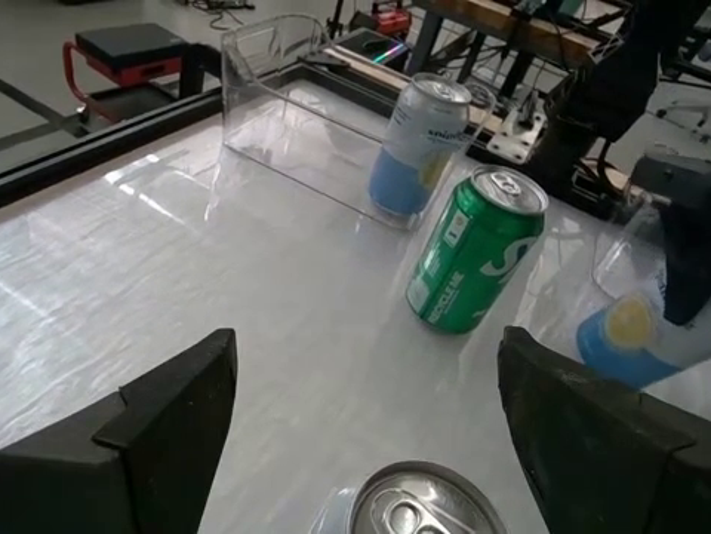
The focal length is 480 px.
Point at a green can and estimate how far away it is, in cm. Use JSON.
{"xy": [489, 229], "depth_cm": 31.1}
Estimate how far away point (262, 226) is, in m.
0.431
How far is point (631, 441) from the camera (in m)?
0.064
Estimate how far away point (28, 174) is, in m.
0.393
